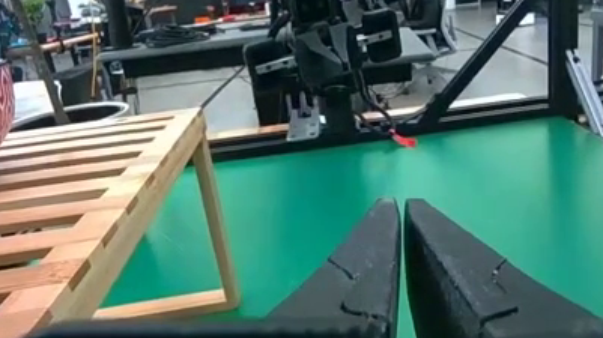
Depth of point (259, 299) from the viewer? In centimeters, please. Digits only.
42.6
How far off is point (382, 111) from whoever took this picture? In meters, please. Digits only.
0.774
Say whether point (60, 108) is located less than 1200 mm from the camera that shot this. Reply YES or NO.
YES
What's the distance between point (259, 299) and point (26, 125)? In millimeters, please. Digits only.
349
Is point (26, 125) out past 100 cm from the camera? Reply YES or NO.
NO
